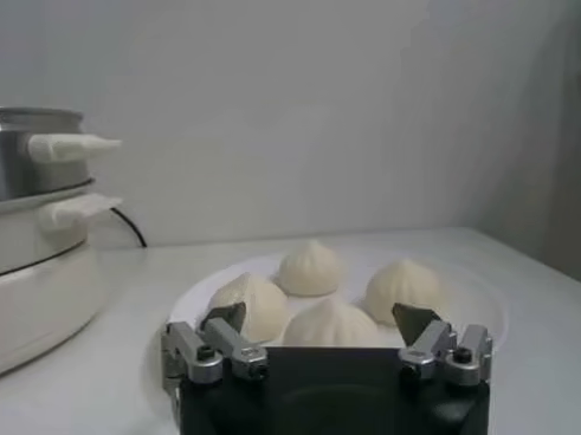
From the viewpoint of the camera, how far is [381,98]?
0.70 m

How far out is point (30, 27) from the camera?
63.6 centimetres

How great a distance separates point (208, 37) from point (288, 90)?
155 mm

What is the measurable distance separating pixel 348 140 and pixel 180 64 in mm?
315

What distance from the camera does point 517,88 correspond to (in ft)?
2.35

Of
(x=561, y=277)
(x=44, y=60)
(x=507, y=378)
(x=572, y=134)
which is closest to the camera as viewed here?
(x=507, y=378)

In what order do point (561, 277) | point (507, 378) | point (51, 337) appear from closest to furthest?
point (507, 378)
point (51, 337)
point (561, 277)

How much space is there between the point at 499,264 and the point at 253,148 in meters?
0.44

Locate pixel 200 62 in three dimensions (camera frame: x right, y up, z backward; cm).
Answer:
(-15.0, 26.0, -66.3)

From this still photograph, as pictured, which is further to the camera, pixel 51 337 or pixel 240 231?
pixel 240 231

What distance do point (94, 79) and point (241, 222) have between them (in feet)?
1.13

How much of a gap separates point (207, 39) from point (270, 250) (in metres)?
0.36

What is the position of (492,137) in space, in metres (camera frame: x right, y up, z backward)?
(0.385, 0.152, -0.733)

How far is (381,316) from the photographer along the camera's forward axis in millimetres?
383

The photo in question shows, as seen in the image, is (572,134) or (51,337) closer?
(51,337)

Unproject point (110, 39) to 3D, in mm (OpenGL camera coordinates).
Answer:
(-292, 289, -646)

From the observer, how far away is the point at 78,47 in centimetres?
64.6

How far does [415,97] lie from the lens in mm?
704

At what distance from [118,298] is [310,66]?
18.73 inches

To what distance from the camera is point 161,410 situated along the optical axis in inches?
10.82

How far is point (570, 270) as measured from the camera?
810mm

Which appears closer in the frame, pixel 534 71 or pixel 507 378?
pixel 507 378

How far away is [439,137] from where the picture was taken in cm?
72.5
